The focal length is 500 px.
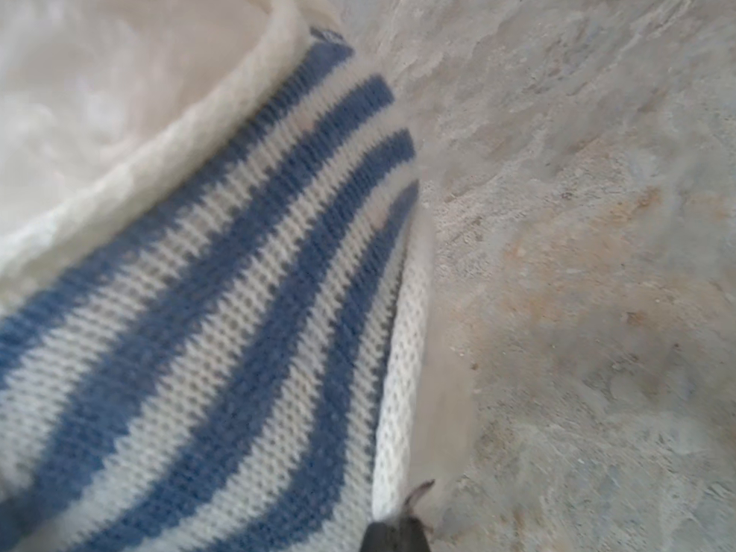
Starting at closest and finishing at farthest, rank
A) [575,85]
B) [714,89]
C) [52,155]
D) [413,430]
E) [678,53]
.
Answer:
[52,155], [413,430], [714,89], [678,53], [575,85]

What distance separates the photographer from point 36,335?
0.070 meters

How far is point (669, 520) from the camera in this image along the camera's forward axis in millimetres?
197

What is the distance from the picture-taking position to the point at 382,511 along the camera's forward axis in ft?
0.291

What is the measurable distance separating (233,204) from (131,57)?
2.4 centimetres

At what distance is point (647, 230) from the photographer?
0.822 feet

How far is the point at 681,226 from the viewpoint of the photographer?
240 mm

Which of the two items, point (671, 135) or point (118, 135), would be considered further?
point (671, 135)

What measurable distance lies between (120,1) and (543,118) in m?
0.306

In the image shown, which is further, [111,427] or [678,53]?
[678,53]

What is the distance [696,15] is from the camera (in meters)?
0.283

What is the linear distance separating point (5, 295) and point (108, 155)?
2.2 centimetres

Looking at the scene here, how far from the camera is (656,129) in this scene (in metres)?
0.271

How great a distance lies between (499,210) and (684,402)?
5.97 inches

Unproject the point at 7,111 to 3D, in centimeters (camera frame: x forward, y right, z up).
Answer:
(7.0, -4.9, 2.1)

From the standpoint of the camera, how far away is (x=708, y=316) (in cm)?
21.7

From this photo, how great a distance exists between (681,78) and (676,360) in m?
0.154

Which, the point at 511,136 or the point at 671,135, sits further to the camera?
the point at 511,136

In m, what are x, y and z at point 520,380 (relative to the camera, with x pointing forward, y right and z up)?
(0.264, 0.081, -0.052)

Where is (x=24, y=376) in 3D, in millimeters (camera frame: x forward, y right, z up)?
(70, -46, -13)

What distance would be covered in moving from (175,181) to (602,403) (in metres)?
0.221

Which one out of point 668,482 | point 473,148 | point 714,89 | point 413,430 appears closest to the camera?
point 413,430

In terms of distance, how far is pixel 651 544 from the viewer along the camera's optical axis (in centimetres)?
19.8
